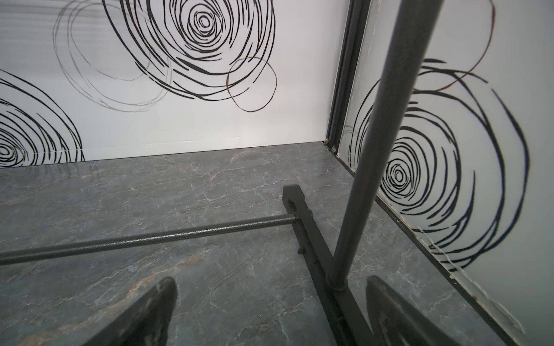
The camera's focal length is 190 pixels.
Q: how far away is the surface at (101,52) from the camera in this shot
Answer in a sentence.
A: From where the picture was taken, the surface at (101,52) is about 385 millimetres away.
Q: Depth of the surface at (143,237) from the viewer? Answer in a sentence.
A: The surface at (143,237) appears at a camera distance of 253 millimetres.
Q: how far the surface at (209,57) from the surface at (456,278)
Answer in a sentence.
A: The vector from the surface at (209,57) to the surface at (456,278) has a length of 566 millimetres.
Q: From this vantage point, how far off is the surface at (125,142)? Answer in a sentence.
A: The depth of the surface at (125,142) is 462 millimetres.
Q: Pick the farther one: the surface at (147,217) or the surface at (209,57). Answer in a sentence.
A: Ranking the surface at (147,217) and the surface at (209,57) by depth, the farther comes out as the surface at (209,57).
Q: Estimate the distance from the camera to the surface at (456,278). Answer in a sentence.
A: In camera coordinates, the surface at (456,278) has a depth of 267 millimetres.
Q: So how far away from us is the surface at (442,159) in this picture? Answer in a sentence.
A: The distance from the camera to the surface at (442,159) is 275 millimetres.
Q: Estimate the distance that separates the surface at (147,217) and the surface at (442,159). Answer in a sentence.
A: The real-world distance between the surface at (147,217) and the surface at (442,159) is approximately 437 millimetres.
